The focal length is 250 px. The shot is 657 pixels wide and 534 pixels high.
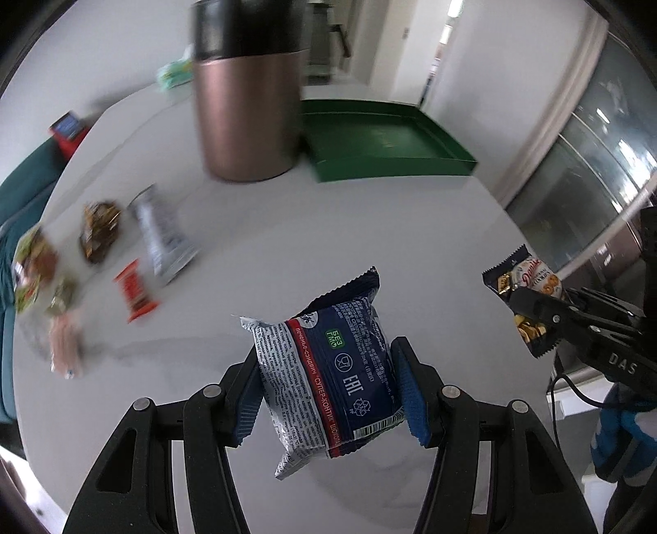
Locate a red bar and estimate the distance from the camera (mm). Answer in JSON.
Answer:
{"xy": [136, 292], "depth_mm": 190}

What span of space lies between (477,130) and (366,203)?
1.386 metres

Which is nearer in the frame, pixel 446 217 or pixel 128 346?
pixel 128 346

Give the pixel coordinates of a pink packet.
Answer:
(64, 341)

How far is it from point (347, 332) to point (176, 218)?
0.260 m

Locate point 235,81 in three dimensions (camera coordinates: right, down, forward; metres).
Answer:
(-0.093, -0.192, 0.180)

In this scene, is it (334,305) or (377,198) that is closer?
(334,305)

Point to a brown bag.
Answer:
[99, 230]

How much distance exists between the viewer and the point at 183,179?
28.7 centimetres

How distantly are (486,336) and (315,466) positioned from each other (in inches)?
8.42

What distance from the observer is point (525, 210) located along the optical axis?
3.640 feet

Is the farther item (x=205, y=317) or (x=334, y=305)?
(x=205, y=317)

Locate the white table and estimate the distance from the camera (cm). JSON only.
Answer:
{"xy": [370, 230], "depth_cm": 27.8}

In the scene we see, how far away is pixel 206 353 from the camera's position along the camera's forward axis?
0.188 m

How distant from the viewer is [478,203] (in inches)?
13.56

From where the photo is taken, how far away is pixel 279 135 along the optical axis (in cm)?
26.4

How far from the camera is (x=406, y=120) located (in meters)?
0.459

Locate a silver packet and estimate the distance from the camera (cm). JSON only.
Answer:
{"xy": [162, 238], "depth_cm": 20.6}

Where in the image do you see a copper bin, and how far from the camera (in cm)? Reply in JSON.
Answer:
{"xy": [246, 107], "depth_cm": 21.1}

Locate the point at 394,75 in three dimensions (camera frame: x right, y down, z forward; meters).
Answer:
(0.638, -1.969, 1.820)

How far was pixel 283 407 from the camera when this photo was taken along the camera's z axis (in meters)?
0.080

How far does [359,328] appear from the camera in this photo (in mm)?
97

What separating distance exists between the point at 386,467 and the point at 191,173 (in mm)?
409
